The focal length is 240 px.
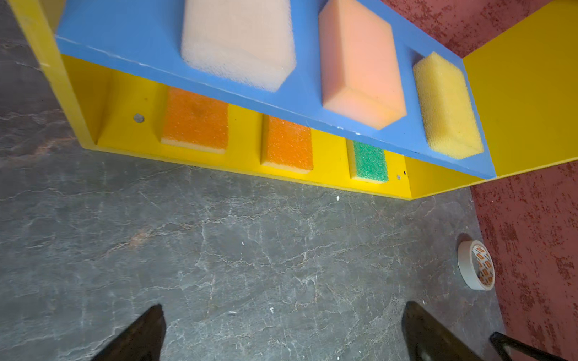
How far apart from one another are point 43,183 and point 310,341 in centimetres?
31.8

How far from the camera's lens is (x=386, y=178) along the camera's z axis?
1.331 feet

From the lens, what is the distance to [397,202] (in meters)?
0.458

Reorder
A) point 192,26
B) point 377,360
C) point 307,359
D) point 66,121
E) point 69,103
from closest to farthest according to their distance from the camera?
point 192,26 → point 69,103 → point 66,121 → point 307,359 → point 377,360

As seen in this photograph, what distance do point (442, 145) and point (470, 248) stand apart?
34.7 cm

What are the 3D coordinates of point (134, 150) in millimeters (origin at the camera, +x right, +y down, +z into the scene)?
(-158, -29, 242)

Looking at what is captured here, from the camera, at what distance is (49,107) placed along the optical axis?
0.224 meters

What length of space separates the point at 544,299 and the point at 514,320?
0.079 meters

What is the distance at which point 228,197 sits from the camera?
0.291 metres

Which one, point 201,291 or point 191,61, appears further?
point 201,291

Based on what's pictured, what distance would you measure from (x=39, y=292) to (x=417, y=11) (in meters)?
0.624

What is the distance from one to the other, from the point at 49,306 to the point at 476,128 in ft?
1.509

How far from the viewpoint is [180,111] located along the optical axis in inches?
10.06

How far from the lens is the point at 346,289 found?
345 mm

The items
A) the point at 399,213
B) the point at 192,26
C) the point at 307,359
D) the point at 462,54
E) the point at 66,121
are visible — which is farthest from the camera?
the point at 462,54

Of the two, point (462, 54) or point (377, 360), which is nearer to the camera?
point (377, 360)

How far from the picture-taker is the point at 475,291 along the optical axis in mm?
509

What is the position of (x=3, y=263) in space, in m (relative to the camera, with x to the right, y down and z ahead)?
(-0.225, 0.061, 0.184)

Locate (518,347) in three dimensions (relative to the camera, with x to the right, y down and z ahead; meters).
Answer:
(0.273, 0.186, 0.292)

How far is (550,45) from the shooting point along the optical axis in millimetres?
324

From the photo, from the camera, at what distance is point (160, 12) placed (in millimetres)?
152

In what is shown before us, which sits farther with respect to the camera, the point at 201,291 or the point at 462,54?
the point at 462,54

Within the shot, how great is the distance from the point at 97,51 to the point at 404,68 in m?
0.310
